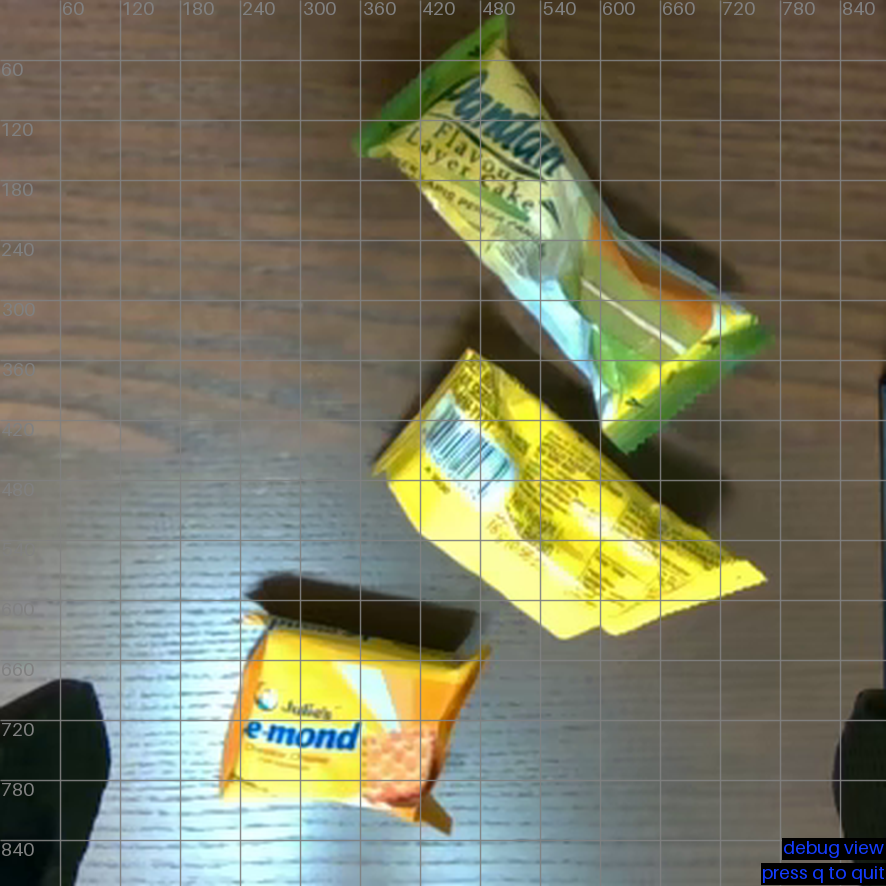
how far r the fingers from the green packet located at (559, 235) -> 152 mm
